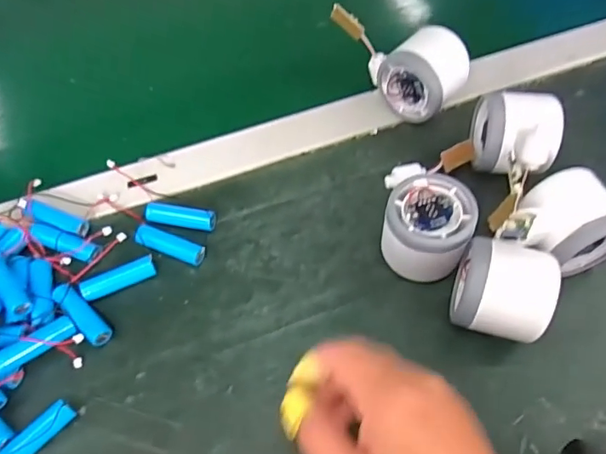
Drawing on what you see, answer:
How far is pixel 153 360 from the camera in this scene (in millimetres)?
333

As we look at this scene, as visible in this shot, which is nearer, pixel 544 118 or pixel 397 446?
pixel 397 446

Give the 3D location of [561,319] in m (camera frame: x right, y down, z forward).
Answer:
(0.177, 0.064, 0.335)

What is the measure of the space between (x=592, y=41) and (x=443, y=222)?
29.5 centimetres

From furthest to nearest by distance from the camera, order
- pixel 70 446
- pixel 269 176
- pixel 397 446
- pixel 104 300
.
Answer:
pixel 269 176, pixel 104 300, pixel 70 446, pixel 397 446

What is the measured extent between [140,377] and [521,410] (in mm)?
245

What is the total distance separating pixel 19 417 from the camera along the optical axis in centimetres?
31.7

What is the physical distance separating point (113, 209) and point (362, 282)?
0.198 m

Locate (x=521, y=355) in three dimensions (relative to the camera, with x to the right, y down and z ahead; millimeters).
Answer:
(144, 86, 323)

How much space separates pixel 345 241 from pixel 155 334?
0.151 metres

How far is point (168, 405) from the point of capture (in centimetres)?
31.4

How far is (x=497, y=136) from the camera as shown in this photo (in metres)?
0.367

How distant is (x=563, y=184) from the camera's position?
1.099 ft

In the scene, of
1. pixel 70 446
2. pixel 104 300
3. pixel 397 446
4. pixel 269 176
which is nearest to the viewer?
pixel 397 446

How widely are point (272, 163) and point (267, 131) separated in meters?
0.031

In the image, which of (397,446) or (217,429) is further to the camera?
(217,429)

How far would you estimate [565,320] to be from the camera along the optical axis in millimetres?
335

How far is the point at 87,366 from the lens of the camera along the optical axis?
334 mm

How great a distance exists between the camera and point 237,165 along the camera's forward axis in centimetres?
42.6

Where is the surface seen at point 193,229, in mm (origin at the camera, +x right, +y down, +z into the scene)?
(-81, 3, 383)

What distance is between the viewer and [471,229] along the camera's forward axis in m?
0.325

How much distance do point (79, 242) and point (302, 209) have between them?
6.42 inches

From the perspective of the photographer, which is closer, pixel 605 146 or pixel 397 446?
pixel 397 446
